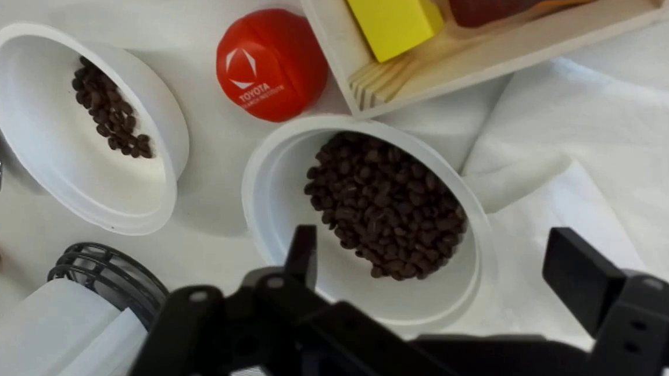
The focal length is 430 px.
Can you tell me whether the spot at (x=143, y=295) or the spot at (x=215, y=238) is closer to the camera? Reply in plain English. The spot at (x=215, y=238) is the nearer one.
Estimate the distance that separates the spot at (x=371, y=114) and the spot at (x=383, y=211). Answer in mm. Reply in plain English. About 83 millimetres apart.
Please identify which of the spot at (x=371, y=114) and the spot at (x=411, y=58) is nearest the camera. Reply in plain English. Closer: the spot at (x=371, y=114)
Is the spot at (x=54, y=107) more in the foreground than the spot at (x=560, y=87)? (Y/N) N.
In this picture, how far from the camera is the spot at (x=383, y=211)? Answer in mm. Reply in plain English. That's 256 millimetres.
